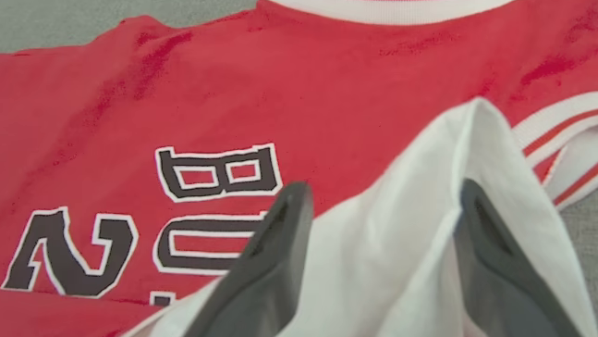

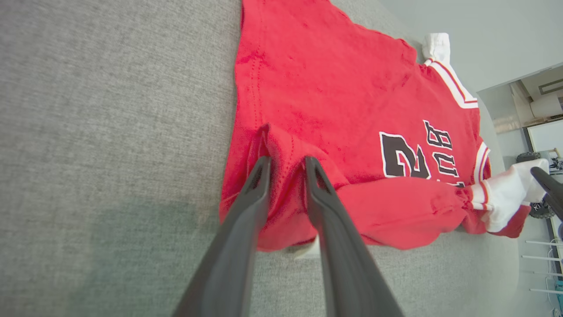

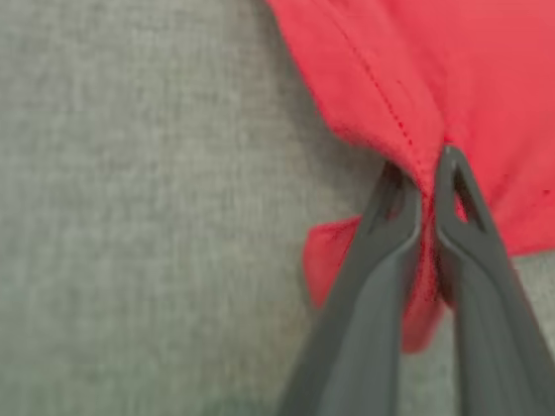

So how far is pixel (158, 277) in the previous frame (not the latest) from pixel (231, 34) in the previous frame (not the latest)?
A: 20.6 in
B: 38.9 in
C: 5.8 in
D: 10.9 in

C

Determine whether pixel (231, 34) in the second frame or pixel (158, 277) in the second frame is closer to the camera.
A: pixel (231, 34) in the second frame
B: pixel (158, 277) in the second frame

B

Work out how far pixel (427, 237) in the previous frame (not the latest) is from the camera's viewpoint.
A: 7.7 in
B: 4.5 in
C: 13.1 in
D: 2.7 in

A

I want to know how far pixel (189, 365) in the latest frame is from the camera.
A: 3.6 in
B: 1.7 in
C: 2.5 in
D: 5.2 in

A

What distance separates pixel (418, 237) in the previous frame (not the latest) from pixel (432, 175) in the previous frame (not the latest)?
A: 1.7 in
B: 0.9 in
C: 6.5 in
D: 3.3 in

D

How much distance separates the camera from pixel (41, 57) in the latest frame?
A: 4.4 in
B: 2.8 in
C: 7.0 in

A

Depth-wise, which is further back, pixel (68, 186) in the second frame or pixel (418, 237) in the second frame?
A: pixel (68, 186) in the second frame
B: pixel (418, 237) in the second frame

B

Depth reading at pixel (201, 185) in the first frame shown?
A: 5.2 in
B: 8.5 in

B

